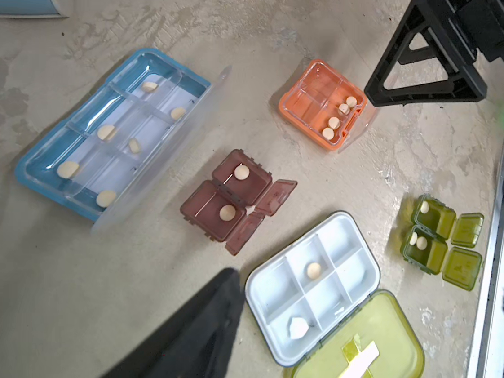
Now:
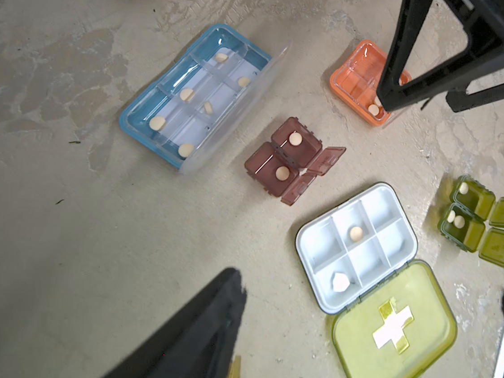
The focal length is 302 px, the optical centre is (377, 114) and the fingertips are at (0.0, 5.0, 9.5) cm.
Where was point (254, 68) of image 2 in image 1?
[190, 96]
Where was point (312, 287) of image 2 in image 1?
[266, 339]
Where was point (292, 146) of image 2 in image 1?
[237, 181]
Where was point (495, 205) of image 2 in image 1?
[456, 222]
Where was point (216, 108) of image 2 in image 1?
[144, 145]
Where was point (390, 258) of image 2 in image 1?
[351, 293]
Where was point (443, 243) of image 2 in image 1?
[406, 268]
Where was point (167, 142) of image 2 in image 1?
[81, 191]
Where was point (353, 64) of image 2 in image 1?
[304, 85]
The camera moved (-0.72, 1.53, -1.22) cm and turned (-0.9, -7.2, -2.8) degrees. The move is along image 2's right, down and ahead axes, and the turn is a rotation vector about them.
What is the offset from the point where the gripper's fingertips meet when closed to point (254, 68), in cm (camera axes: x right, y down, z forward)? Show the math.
Same point in image 1: (190, 96)
Lens distortion: small, but non-square pixels can throw off triangulation
Estimated depth ~ 27.6 cm
Right of the camera ~ -11.2 cm
Down from the camera ~ -3.9 cm
From the fingertips = (right, down, depth) - fingertips = (-11.2, -3.9, 27.6) - (0.0, 5.0, 9.5) = (-11.2, -8.9, 18.1) cm
Between the fingers? no
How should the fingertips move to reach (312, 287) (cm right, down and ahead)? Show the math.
Same point in image 1: (266, 339)
Lens distortion: small
Without the rotation = (266, 339) rotated by (0.9, 7.2, 2.8) degrees = (298, 319)
Shift in y = 319 - 287 = 32 px
Pixels from centre = 319 - 114 = 205 px
Depth = (focal length * move down - pixels from centre * move ahead) / shift = (302 * 1.53 - 205 * (-1.22)) / 32 = (462.06 - (-250.1)) / 32 = 712.16 / 32 = 22.3 cm
Right of the camera ~ -4.7 cm
Down from the camera ~ 12.0 cm
From the fingertips = (right, down, depth) - fingertips = (-4.7, 12.0, 22.3) - (0.0, 5.0, 9.5) = (-4.7, 7.0, 12.8) cm
Between the fingers? no
